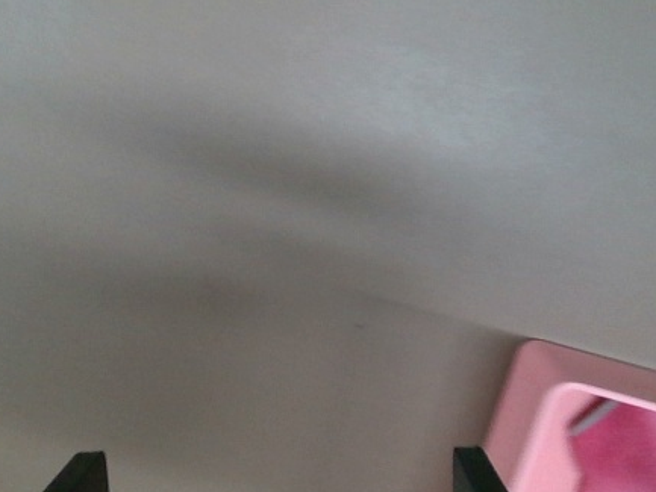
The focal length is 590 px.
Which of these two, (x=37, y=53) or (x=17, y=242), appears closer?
(x=37, y=53)

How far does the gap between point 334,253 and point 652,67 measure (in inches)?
9.61

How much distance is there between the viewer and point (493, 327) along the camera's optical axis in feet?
1.382

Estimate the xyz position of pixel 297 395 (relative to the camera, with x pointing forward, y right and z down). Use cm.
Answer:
(44.4, -2.3, 11.3)

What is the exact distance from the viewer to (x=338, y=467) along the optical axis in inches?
17.76

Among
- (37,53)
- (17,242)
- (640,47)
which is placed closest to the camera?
(640,47)

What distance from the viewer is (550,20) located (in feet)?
1.253

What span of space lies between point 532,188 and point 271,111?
18.7 cm

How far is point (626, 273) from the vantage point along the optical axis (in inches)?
16.00

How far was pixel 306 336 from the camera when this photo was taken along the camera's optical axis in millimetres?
435

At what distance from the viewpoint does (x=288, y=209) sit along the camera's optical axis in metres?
0.420

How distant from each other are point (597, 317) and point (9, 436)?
465 mm

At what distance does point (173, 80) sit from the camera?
41.1cm

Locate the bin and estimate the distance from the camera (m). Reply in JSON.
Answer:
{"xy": [544, 395], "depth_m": 0.334}

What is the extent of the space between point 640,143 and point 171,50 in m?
0.325

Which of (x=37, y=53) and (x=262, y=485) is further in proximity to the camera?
(x=262, y=485)

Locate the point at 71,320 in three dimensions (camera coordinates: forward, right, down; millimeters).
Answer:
(449, -198, 57)

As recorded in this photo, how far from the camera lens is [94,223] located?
434 mm
